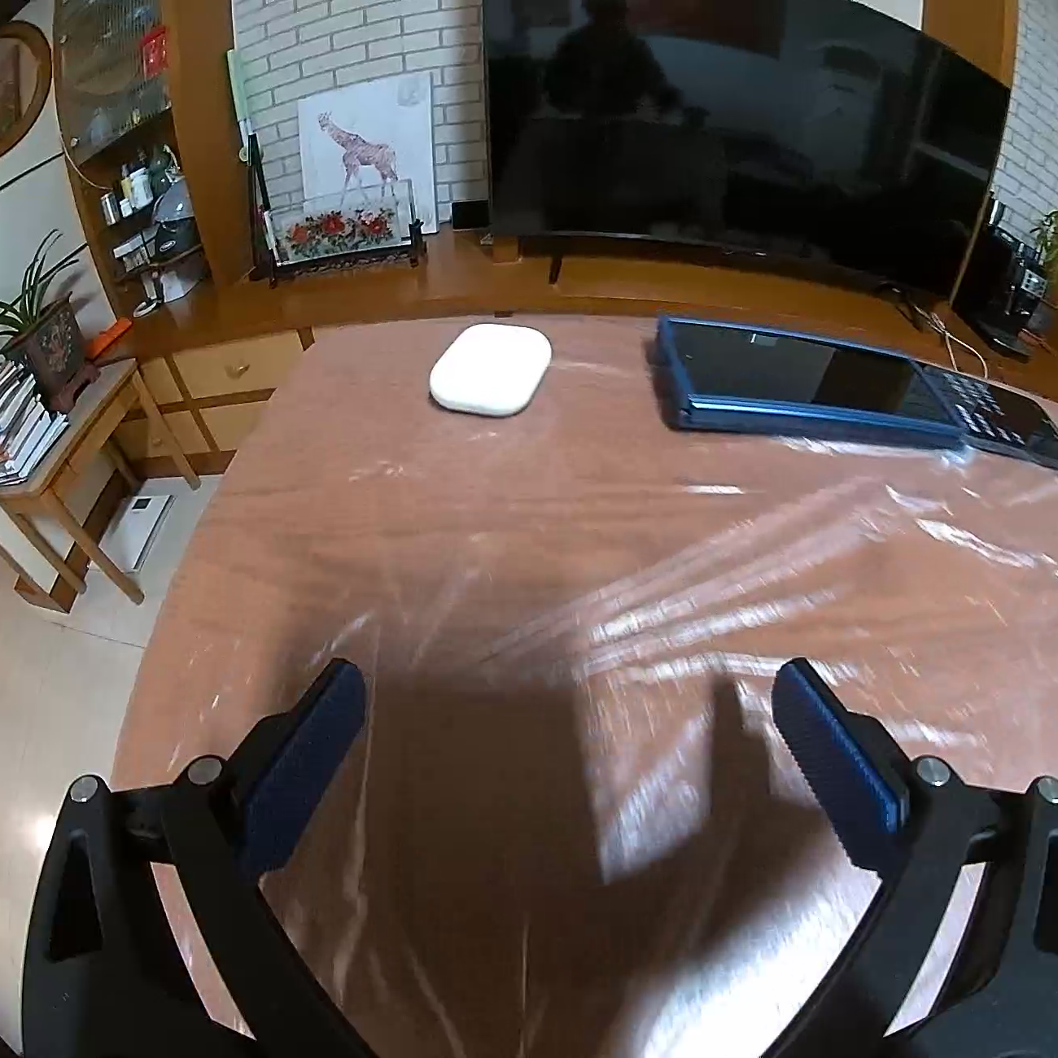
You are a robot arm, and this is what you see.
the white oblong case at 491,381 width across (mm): 46
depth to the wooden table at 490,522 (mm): 167
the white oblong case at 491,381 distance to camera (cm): 19.7
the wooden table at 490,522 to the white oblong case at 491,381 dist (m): 0.065
